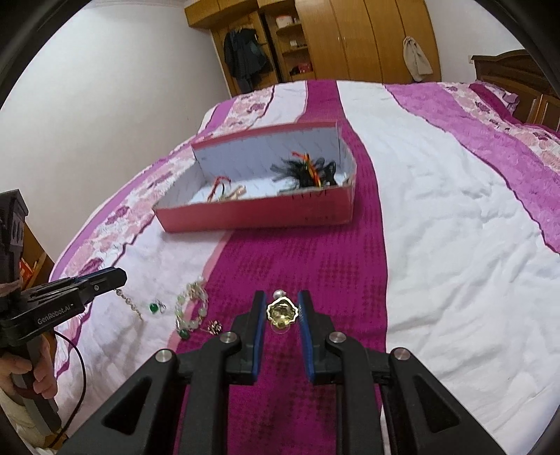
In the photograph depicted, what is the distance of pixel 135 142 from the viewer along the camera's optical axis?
142.5cm

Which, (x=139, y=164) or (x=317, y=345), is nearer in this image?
(x=317, y=345)

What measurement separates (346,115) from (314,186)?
1.903 feet

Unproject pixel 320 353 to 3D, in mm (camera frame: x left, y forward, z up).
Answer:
(-14, 69, -40)

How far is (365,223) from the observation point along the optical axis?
0.225 m

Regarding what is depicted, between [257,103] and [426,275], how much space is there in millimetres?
1227

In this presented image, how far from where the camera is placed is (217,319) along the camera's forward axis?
0.177 m

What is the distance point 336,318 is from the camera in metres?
0.154

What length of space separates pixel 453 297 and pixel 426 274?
0.113ft

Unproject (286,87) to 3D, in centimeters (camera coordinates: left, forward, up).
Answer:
(-3.7, 104.4, 93.1)

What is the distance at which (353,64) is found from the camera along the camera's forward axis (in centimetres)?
170.7

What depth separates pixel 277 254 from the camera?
0.720ft

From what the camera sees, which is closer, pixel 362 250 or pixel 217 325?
pixel 217 325

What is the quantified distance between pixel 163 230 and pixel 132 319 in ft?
0.520

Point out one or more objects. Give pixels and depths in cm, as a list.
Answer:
- red box (259, 217): 24.5 cm

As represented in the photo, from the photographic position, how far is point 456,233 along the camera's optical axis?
17.4 centimetres

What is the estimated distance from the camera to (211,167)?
1.267ft
